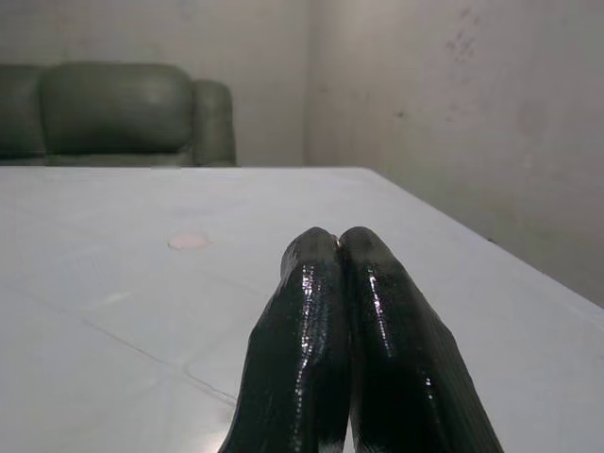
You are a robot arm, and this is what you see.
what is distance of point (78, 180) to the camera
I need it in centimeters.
Roughly 84.6 cm.
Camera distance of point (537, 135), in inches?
23.1 in or so.
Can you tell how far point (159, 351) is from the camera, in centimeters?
The depth is 29.3 cm.
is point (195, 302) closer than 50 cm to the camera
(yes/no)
yes
